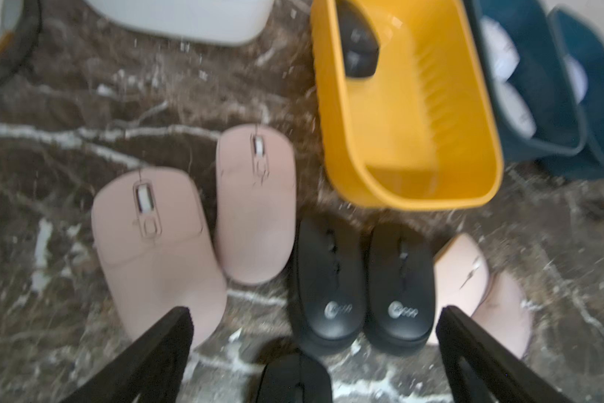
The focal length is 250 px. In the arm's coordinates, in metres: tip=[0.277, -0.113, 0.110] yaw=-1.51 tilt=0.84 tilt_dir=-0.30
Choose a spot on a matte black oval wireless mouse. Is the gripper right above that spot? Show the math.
Matte black oval wireless mouse: at (295, 380)
Spot straight below the gripper: (261, 293)
Error right in the picture ≈ 0.022 m
Error up in the picture ≈ -0.049 m
Picture right, in the arm's axes = (cos(yaw), sin(yaw)) = (cos(-1.51), sin(-1.51)) = (0.061, -0.998)
Picture up, in the arm's axes = (-sin(yaw), cos(yaw)) = (0.998, 0.061)
Move = error right × picture right + error up × picture up = 0.022 × (0.061, -0.998) + (-0.049) × (0.998, 0.061) = (-0.048, -0.025) m
Goal = tip + move = (0.277, -0.113) + (-0.048, -0.025) = (0.229, -0.138) m
Distance to move = √((-0.048)² + (-0.025)²) = 0.054 m
Lined up (within 0.02 m)? 0.054 ≥ 0.02, so no
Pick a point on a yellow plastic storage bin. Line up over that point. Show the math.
Yellow plastic storage bin: at (414, 151)
Spot straight below the gripper: (261, 293)
Error right in the picture ≈ 0.158 m
Error up in the picture ≈ 0.131 m
Picture right, in the arm's axes = (cos(yaw), sin(yaw)) = (cos(-1.51), sin(-1.51)) = (0.061, -0.998)
Picture up, in the arm's axes = (-sin(yaw), cos(yaw)) = (0.998, 0.061)
Move = error right × picture right + error up × picture up = 0.158 × (0.061, -0.998) + 0.131 × (0.998, 0.061) = (0.140, -0.150) m
Goal = tip + move = (0.277, -0.113) + (0.140, -0.150) = (0.417, -0.263) m
Distance to move = √(0.140² + (-0.150)²) = 0.205 m
Lined up to begin with (within 0.02 m)? 0.205 ≥ 0.02, so no
